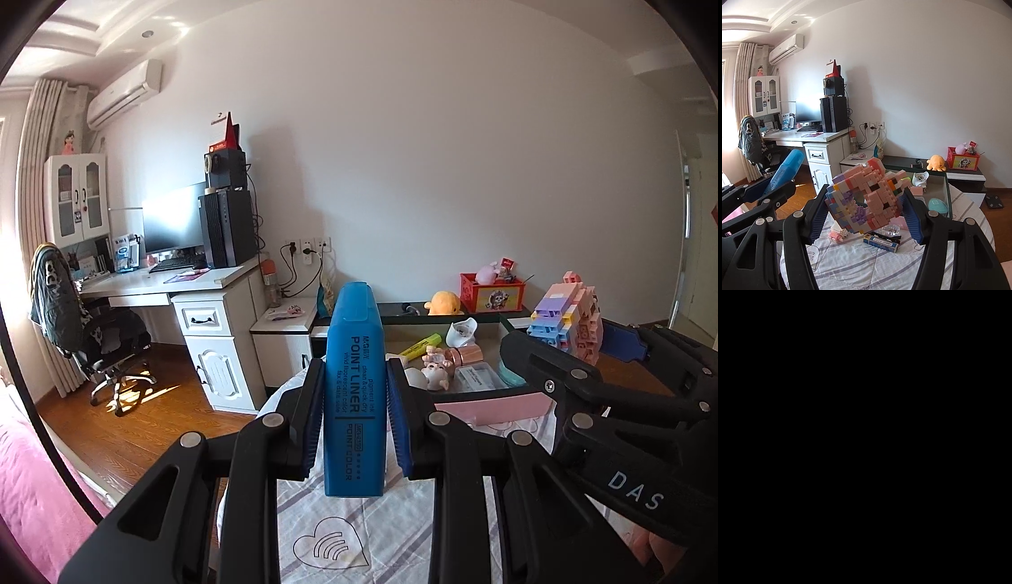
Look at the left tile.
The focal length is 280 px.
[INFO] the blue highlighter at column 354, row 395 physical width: 2.4 cm
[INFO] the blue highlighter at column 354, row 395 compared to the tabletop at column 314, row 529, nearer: the blue highlighter
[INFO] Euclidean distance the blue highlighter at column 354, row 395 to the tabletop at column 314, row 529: 20.9 cm
